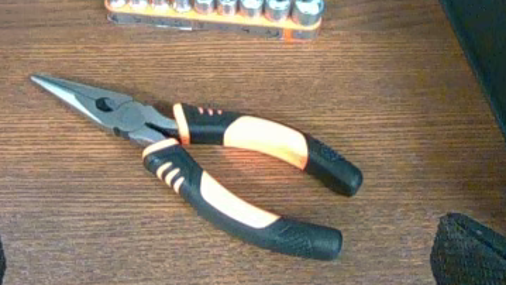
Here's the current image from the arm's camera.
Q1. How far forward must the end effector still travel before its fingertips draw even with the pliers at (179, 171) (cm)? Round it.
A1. 9 centimeters.

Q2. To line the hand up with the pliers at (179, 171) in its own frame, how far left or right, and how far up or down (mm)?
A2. Left by 17 millimeters and down by 51 millimeters.

